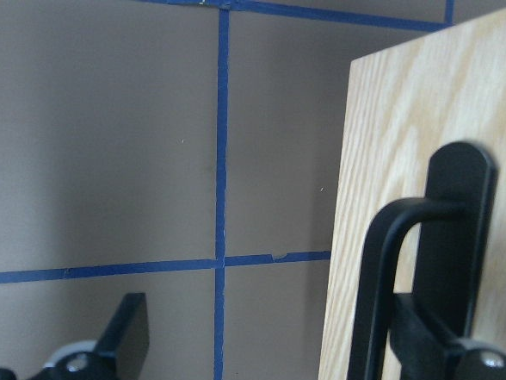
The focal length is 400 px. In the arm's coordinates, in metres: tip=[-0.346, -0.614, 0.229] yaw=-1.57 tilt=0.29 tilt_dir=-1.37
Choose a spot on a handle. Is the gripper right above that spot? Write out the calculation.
Handle: pixel (377, 302)
Where the gripper would land: (186, 213)
Offset right in the picture ≈ 0.028 m
Offset up in the picture ≈ 0.009 m, ignoring height (the point only appears below the landing spot because of the viewpoint)
Picture right, in the arm's axes = (cos(yaw), sin(yaw)) = (cos(-1.57), sin(-1.57)) = (0.001, -1.000)
Picture up, in the arm's axes = (-sin(yaw), cos(yaw)) = (1.000, 0.001)
Move = offset right × picture right + offset up × picture up = 0.028 × (0.001, -1.000) + 0.009 × (1.000, 0.001) = (0.009, -0.028) m
Goal = tip + move = (-0.346, -0.614) + (0.009, -0.028) = (-0.337, -0.642) m
Distance to move = √(0.009² + (-0.028)²) = 0.029 m
Lined up (within 0.02 m)? 0.029 ≥ 0.02, so no
